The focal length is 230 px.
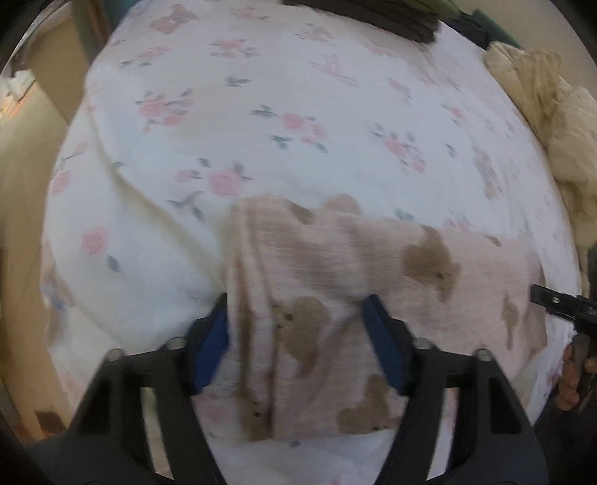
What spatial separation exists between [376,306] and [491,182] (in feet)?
0.77

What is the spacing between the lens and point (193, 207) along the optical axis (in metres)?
0.11

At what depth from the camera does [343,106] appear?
162 mm

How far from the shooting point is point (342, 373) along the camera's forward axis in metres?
0.11

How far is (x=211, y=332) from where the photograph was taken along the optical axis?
79 mm

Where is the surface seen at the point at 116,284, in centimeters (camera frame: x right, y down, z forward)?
(-9.3, 2.2, 8.7)

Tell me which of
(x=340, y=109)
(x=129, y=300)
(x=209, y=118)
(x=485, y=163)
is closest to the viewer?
(x=129, y=300)

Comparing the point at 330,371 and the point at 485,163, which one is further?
the point at 485,163

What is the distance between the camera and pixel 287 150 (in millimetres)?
137

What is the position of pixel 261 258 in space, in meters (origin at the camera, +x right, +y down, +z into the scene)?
(-0.018, 0.008, 0.107)

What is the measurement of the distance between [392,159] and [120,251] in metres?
0.19

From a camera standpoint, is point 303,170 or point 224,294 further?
point 303,170

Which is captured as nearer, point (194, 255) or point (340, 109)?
point (194, 255)

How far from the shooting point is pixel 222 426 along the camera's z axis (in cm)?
8.6

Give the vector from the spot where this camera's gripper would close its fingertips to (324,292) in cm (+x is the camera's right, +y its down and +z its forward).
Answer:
(1.3, -0.9, -1.9)

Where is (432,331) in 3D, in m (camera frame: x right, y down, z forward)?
(0.086, 0.058, 0.122)

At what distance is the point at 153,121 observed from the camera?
0.12 metres

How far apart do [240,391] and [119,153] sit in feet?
0.51

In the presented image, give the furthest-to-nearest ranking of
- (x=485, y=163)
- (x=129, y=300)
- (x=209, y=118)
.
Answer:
(x=485, y=163) → (x=209, y=118) → (x=129, y=300)

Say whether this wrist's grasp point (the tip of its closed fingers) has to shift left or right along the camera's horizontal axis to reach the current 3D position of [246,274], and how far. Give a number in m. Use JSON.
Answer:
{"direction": "left", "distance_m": 0.025}

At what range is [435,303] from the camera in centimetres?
12.5

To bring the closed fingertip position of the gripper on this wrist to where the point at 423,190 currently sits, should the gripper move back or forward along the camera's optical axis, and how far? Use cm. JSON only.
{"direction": "forward", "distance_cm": 3.0}

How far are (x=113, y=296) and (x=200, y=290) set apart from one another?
0.160 feet

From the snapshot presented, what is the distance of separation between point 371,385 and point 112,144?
8.48 inches

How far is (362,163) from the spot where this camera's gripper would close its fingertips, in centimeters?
10.0

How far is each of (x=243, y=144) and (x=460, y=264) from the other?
166mm

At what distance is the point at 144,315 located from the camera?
0.09 meters
